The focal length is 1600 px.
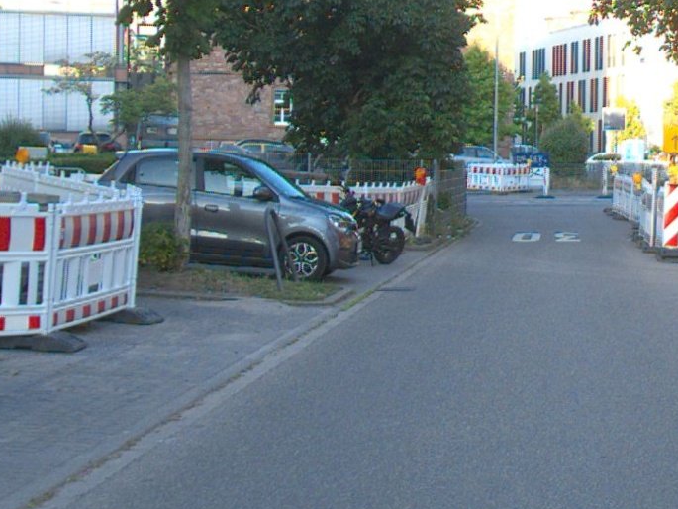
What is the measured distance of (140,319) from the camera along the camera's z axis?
15238mm

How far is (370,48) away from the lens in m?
33.9

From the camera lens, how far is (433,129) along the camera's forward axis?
32567mm

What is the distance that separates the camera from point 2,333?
12940 mm

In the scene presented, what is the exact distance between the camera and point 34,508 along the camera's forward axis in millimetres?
7657

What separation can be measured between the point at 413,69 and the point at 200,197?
41.3 ft

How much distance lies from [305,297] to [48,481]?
393 inches

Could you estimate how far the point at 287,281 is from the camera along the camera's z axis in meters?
19.1

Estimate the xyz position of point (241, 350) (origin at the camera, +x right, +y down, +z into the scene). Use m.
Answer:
(-0.80, 0.75, 13.77)

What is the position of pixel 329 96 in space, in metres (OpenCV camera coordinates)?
(-0.21, -3.15, 33.72)

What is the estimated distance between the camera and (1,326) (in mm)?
12910

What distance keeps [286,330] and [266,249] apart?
5290 mm

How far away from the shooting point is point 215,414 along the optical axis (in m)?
10.5

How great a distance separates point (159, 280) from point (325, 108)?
54.7 feet

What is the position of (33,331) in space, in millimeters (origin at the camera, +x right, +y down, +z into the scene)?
(-2361, 559, 13116)

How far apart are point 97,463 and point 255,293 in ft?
30.7

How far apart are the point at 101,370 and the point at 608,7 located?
23.3 m

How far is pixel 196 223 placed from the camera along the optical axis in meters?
20.7
